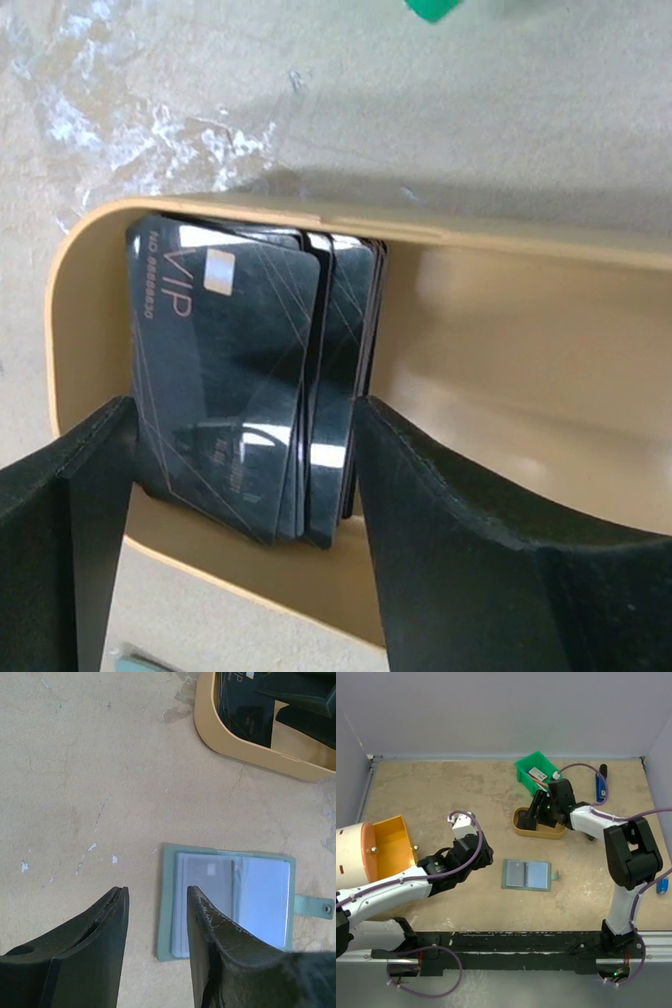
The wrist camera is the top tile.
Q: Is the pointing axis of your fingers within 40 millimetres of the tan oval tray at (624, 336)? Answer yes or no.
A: No
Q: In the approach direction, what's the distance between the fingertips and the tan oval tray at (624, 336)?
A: 5 millimetres
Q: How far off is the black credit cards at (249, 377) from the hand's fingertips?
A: 13 millimetres
